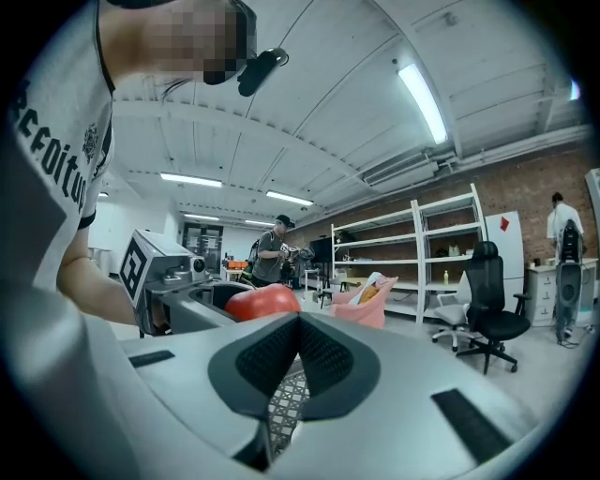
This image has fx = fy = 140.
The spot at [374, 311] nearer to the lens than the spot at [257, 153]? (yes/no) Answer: yes
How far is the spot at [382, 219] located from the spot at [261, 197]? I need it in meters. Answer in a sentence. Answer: The spot at [382, 219] and the spot at [261, 197] are 2.73 m apart.
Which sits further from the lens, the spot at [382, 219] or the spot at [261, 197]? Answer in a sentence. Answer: When the spot at [261, 197] and the spot at [382, 219] are compared by camera distance, the farther is the spot at [261, 197].
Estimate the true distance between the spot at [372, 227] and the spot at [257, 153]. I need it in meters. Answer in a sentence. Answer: A string stretched from the spot at [372, 227] to the spot at [257, 153] would measure 2.55 m.
